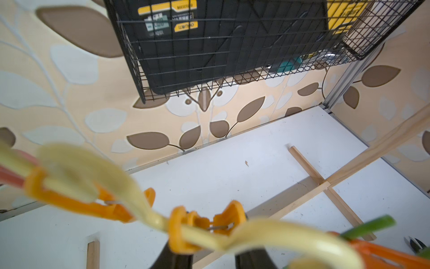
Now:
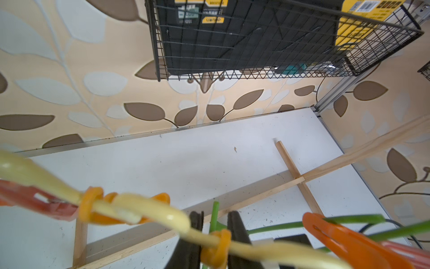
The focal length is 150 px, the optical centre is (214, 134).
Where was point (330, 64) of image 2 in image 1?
[329, 53]
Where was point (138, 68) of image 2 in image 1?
[135, 99]
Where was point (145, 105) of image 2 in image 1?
[148, 134]
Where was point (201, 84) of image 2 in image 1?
[200, 103]
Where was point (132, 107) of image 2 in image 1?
[135, 139]
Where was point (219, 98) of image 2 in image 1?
[221, 114]
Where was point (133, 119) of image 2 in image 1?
[138, 150]
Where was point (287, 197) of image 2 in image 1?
[315, 207]
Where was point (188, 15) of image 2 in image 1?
[157, 26]
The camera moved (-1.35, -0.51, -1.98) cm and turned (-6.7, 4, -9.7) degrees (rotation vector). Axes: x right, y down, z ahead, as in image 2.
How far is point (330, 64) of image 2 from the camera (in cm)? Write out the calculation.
In image 1: (329, 53)
Lens distortion: small, but non-square pixels can throw off triangulation
Estimated depth ≈ 23.7 cm
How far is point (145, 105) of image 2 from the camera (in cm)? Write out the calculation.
In image 1: (148, 134)
Lens distortion: small
Without the rotation = (148, 134) rotated by (6.7, -4, 9.7) degrees = (137, 104)
Shift in x = 137 - 145 = -8 px, too small to triangulate
Estimated depth ≈ 40.7 cm
